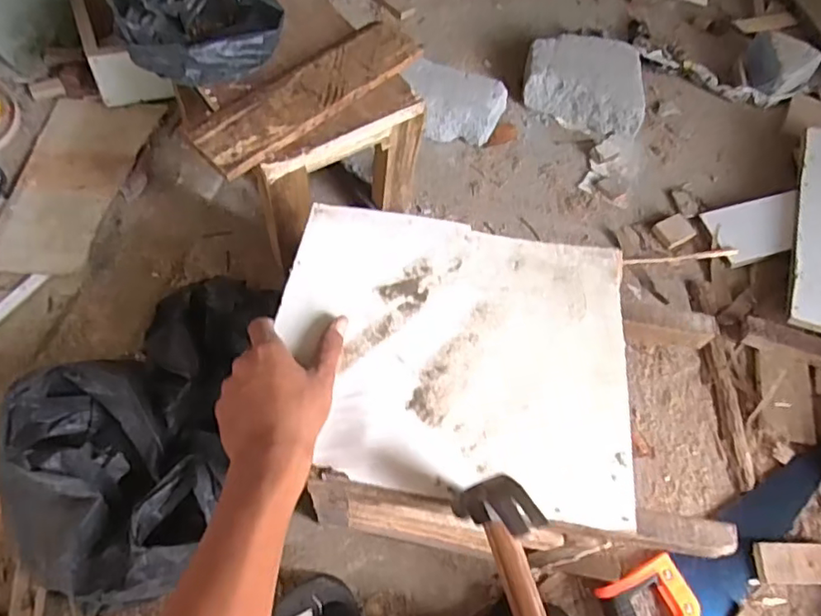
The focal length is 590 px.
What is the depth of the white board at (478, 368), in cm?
51.7
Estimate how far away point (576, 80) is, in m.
1.036
